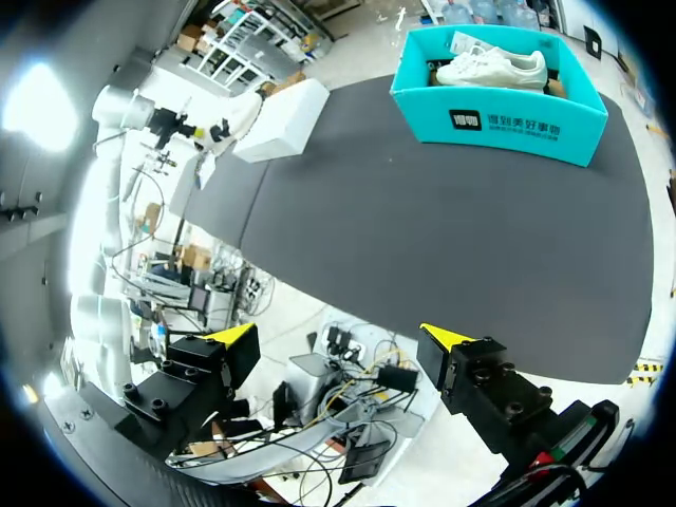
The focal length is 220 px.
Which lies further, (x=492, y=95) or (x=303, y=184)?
(x=303, y=184)

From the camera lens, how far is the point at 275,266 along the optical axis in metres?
0.627

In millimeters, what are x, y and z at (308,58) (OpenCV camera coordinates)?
(-501, -3098, 2633)

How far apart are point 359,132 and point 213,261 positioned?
7.881ft

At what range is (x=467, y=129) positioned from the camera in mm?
330

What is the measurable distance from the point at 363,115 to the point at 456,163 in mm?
325

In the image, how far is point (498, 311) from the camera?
29.2cm

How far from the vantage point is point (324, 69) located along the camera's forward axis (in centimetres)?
236.9

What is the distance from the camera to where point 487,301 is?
1.008 ft

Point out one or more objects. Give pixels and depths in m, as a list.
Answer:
- teal box (507, 120): 0.251 m

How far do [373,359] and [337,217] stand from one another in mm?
840

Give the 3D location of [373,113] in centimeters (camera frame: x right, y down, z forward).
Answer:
(9.5, -38.4, 54.7)

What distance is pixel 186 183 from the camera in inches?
70.53

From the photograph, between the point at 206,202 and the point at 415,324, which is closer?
the point at 415,324

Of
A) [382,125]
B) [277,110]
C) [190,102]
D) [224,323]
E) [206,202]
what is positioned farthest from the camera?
[190,102]

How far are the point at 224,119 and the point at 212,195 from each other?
0.786m

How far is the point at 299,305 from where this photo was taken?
1563 millimetres

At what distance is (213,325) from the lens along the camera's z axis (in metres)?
1.797
